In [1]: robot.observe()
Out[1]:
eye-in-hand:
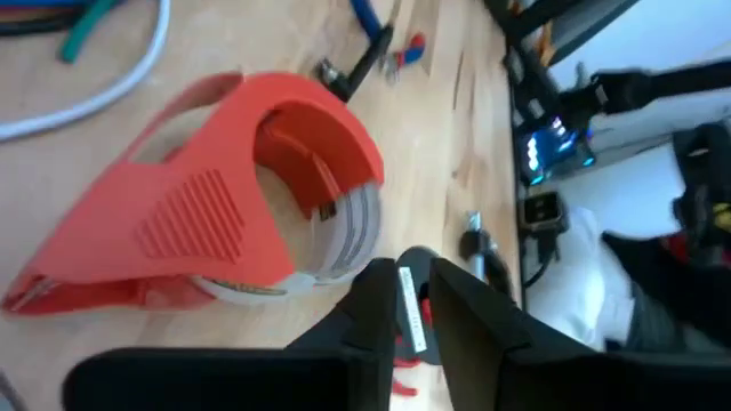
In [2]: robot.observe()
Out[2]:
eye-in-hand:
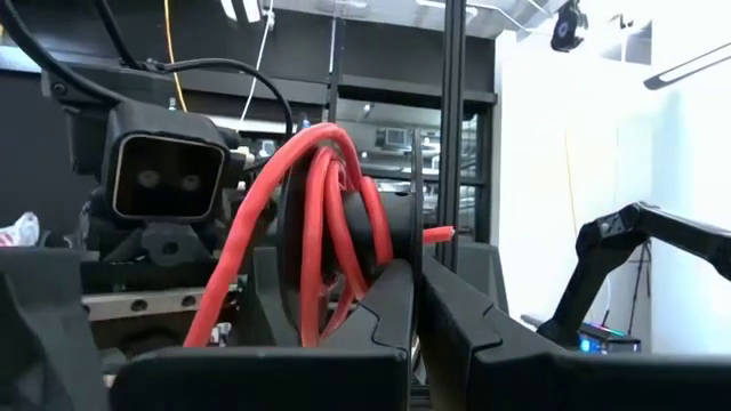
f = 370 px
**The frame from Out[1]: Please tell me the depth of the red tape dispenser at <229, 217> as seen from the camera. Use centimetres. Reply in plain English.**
Around 12.0 centimetres.

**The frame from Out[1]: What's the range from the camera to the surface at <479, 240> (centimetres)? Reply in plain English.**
I'd estimate 31.7 centimetres.

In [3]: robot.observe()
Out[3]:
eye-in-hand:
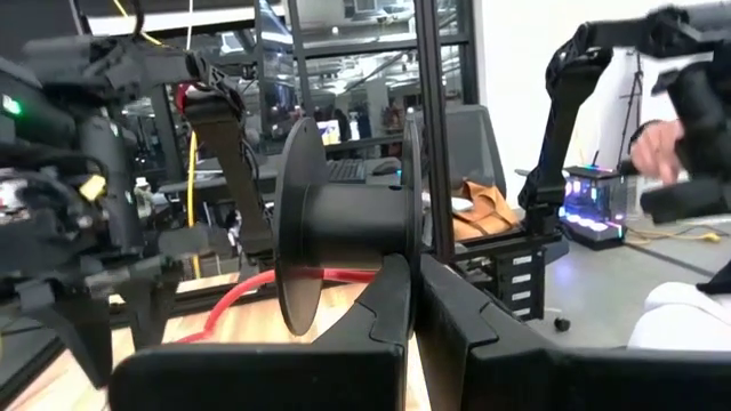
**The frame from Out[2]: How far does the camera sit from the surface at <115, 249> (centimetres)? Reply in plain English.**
It's about 17.0 centimetres away.

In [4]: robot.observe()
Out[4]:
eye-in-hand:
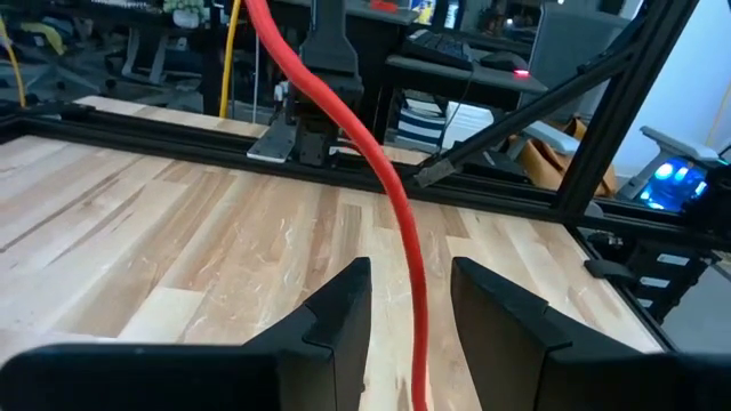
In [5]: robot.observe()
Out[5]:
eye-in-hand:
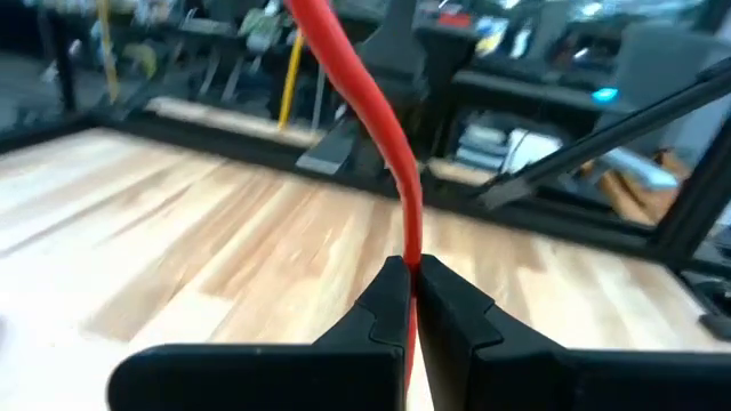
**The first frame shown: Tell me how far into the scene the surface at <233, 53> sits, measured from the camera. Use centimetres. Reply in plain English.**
Looks like 21.2 centimetres.

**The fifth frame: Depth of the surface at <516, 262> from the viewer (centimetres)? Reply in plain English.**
The camera is 37.8 centimetres from the surface at <516, 262>.

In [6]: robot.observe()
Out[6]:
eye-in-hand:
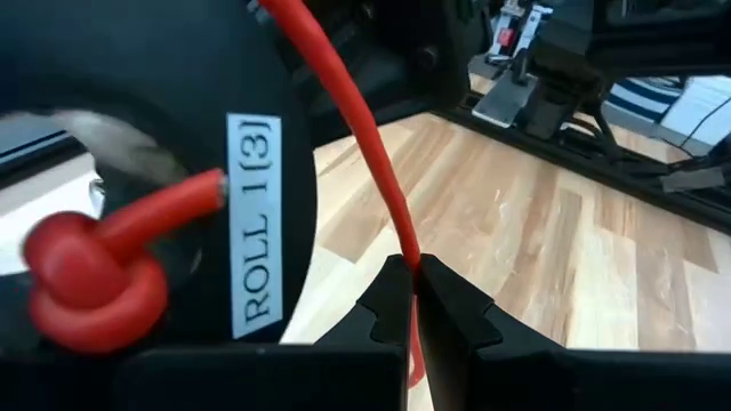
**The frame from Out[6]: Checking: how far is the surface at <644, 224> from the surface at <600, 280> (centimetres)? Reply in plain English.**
About 12.5 centimetres apart.

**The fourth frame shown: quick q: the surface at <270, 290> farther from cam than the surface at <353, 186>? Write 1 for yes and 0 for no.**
0

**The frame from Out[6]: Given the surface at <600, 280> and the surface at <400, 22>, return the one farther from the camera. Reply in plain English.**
The farther one is the surface at <600, 280>.

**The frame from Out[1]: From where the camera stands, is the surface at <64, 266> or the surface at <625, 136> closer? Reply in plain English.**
The surface at <64, 266> is closest.

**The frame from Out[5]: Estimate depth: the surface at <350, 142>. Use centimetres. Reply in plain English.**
It's roughly 54.0 centimetres from the lens.

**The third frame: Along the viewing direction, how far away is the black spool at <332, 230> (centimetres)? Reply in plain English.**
Its depth is about 11.6 centimetres.

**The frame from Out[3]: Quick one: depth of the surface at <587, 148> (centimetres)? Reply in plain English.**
It's 337.8 centimetres away.

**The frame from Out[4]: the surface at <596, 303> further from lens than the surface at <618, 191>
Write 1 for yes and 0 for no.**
0

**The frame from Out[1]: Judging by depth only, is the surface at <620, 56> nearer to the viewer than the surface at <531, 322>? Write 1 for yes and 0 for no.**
0

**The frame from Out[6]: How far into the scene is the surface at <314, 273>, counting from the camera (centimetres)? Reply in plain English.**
28.5 centimetres from the camera.

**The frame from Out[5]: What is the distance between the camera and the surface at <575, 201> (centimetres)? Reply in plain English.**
Its depth is about 49.8 centimetres.

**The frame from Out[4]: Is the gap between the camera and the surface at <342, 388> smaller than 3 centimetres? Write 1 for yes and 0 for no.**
0

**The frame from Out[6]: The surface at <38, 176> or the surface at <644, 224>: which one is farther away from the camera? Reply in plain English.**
The surface at <644, 224>, it's more distant.

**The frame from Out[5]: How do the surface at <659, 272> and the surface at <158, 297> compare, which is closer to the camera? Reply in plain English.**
Looks like the surface at <158, 297>.

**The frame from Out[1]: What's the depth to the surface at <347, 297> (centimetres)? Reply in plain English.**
It's about 7.7 centimetres away.

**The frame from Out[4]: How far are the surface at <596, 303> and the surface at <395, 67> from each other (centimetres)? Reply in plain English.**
Approximately 63.5 centimetres.

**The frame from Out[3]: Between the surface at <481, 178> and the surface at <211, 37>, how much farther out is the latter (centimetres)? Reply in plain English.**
My estimate is 119.5 centimetres.

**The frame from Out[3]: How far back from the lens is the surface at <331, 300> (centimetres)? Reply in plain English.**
70.8 centimetres from the camera.

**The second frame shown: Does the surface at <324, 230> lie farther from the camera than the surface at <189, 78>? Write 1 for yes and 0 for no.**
0

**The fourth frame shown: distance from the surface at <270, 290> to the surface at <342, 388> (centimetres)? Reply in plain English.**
That's roughly 26.6 centimetres.

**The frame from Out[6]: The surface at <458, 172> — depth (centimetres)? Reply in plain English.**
41.1 centimetres, roughly.

